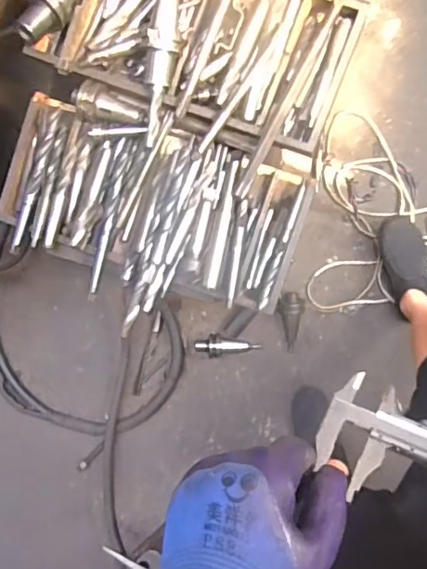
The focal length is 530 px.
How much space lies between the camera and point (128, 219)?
0.826m

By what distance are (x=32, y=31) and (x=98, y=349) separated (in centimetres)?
74.6

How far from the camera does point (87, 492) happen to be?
51.23 inches

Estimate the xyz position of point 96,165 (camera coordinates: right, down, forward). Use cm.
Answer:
(-18.3, -18.5, 82.9)

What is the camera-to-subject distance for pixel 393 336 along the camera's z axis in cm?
118.3

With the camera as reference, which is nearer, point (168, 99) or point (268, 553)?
point (268, 553)

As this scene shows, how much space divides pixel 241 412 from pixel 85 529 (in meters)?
0.495

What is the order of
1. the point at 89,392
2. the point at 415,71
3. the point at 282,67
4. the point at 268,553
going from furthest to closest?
1. the point at 89,392
2. the point at 415,71
3. the point at 282,67
4. the point at 268,553

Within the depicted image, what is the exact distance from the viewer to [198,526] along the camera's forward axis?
311 millimetres

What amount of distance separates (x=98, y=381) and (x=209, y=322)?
1.013 feet

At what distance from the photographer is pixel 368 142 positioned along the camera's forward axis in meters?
1.170

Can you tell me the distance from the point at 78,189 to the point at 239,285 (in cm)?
29.6

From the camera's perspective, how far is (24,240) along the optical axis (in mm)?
846

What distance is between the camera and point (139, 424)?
4.165 ft

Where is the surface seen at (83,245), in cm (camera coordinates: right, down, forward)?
(-19.9, -5.9, 81.4)

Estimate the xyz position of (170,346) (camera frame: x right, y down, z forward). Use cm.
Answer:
(-10.1, 14.6, 124.1)

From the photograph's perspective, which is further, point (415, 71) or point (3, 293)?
point (3, 293)

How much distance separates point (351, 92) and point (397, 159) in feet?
0.586

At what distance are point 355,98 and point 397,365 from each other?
60.1 cm

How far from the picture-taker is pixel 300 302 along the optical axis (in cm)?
118.5

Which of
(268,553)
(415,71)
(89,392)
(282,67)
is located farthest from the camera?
(89,392)

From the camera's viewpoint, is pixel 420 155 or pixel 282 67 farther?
pixel 420 155

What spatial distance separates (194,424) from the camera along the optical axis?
4.164 ft
